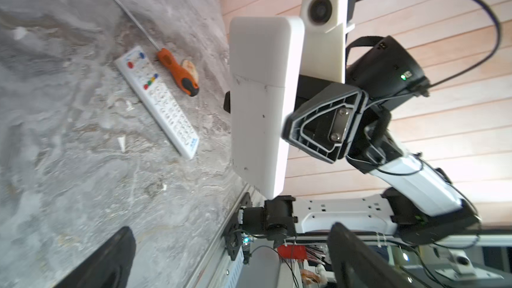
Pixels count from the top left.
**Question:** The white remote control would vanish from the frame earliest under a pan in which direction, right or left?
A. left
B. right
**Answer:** B. right

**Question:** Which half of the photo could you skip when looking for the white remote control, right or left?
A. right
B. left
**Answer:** A. right

